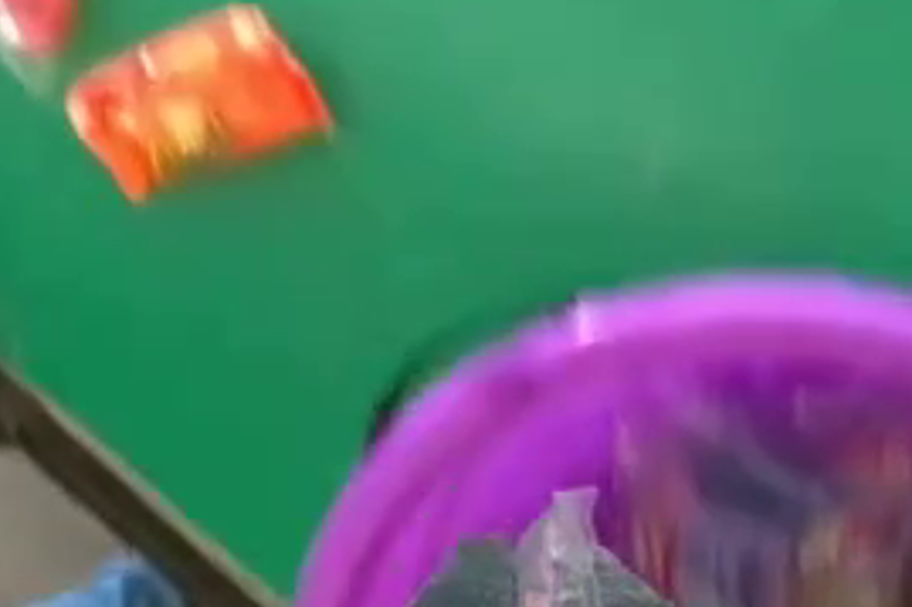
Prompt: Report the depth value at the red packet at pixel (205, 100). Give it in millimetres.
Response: about 316 mm

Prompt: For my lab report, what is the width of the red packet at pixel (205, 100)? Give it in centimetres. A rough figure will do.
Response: about 4 cm

